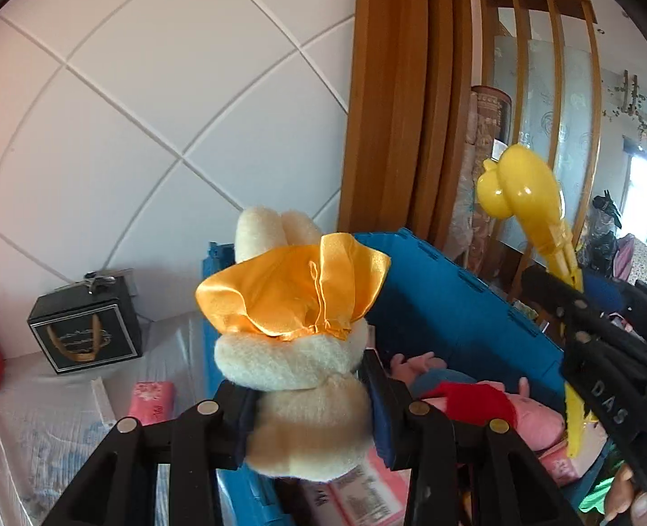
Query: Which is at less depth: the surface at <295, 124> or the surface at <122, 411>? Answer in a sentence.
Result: The surface at <122, 411> is the nearer one.
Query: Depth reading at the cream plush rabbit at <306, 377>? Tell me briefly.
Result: Approximately 0.086 m.
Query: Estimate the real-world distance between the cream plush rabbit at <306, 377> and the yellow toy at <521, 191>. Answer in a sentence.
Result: I get 0.132 m.
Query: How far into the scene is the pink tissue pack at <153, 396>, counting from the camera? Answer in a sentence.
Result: It's roughly 0.412 m from the lens.
